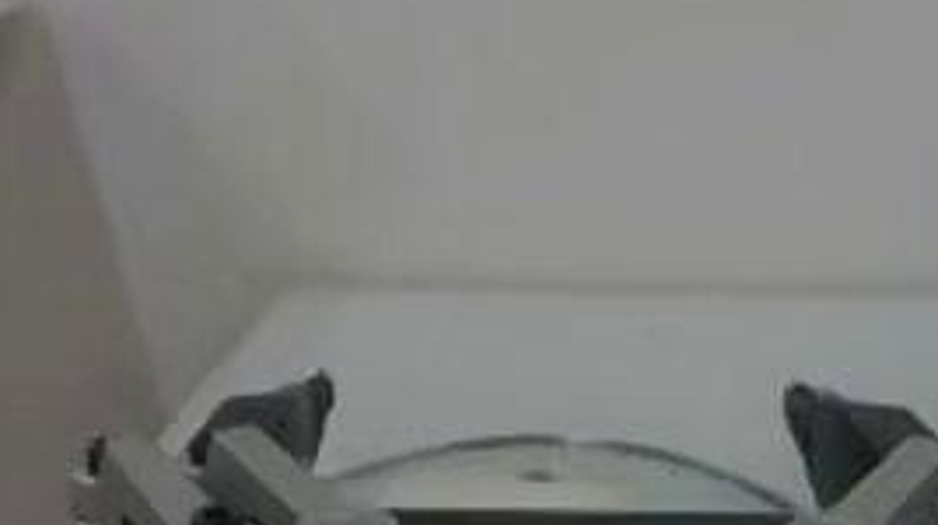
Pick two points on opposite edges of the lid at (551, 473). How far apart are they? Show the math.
Physical size ≈ 17.7 cm
Edge pixels: (348, 469), (740, 477)
Apparent size = √((740 - 348)² + (477 - 469)²) = 392 px
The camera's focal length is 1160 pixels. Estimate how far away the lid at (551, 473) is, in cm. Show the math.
Distance = focal length × physical size / apparent size = 1160 × 17.7 / 392 = 52.4 cm
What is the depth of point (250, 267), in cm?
75.3
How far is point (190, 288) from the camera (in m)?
0.765
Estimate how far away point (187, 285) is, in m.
0.764
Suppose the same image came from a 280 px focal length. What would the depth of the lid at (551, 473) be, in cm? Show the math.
Distance = focal length × physical size / apparent size = 280 × 17.7 / 392 = 12.6 cm
